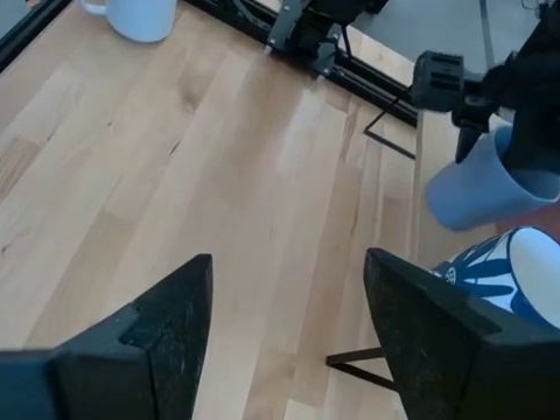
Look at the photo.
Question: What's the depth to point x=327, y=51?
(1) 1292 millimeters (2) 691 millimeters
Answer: (2)

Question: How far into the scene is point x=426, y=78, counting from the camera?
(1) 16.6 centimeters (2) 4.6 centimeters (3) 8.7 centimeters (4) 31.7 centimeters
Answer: (4)

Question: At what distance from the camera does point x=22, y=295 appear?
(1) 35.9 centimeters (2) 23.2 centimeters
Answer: (1)

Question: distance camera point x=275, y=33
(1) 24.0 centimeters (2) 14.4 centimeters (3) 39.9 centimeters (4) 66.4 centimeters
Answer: (4)

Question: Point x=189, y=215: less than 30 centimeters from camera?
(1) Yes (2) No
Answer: (2)

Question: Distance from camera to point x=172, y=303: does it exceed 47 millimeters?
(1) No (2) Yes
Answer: (2)

